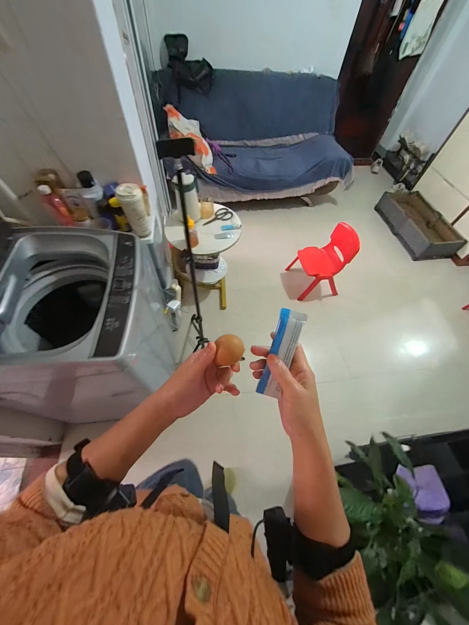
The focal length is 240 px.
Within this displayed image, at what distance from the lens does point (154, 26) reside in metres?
1.754

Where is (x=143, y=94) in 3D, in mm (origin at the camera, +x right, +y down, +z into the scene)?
(-566, -1358, 1455)

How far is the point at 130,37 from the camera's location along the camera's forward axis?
1.267 m

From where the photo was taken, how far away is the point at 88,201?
0.920 metres

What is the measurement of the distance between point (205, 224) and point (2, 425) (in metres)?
1.332

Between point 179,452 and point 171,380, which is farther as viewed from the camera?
point 179,452

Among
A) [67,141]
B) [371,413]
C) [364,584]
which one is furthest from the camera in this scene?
[371,413]

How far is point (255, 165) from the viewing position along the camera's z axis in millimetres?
2178

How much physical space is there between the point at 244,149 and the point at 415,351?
7.375 ft

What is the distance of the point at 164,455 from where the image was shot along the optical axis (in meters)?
1.189

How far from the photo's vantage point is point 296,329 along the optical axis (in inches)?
12.89

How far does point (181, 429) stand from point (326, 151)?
97.96 inches

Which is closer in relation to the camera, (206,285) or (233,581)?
(233,581)

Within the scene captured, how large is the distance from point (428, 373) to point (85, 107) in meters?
2.295

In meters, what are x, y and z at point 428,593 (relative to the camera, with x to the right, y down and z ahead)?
(0.444, 0.644, 0.547)

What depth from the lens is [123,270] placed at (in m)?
0.798

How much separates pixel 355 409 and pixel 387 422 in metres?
0.194

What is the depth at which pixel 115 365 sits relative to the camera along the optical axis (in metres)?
0.693

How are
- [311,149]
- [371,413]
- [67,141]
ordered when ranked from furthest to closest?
[311,149], [371,413], [67,141]

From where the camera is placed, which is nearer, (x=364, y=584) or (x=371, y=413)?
(x=364, y=584)

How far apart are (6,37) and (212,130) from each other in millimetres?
1912

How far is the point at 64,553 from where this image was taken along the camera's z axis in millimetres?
196

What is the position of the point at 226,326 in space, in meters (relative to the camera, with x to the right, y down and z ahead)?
(-0.064, 0.109, 1.842)
